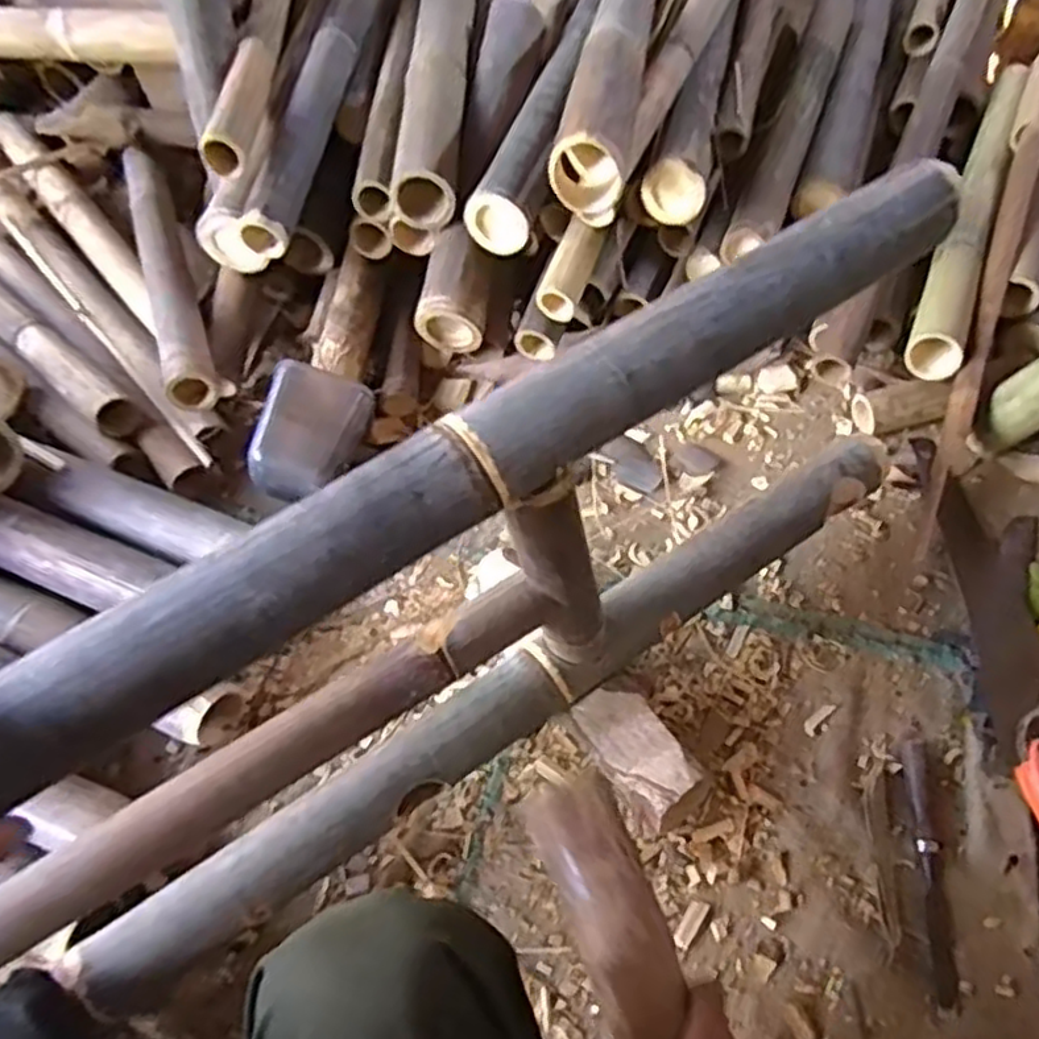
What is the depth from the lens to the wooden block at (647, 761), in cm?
78.7
